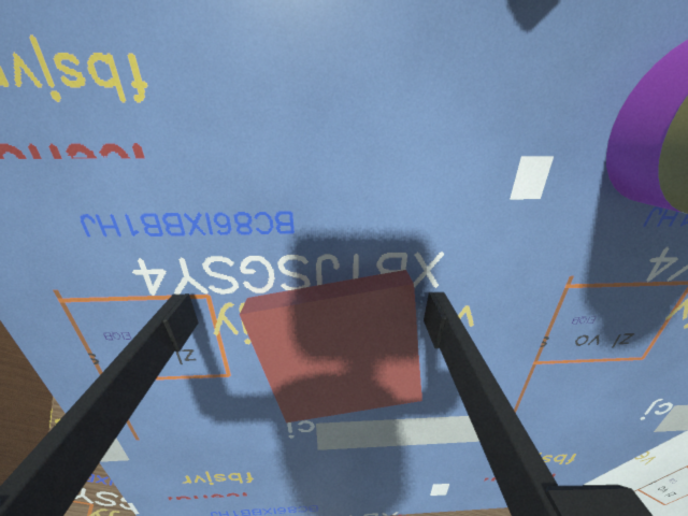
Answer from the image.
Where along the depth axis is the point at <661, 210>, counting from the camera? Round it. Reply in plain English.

9cm.

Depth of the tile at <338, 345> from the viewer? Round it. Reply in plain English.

The tile at <338, 345> sits about 10cm away.

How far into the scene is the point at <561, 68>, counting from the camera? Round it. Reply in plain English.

It's about 7cm away.

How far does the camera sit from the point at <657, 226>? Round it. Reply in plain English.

I'd say 10cm.

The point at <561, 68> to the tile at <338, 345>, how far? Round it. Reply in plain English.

I get 11cm.

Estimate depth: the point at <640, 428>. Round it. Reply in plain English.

Depth: 15cm.

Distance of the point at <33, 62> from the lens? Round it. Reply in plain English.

Close to 7cm.

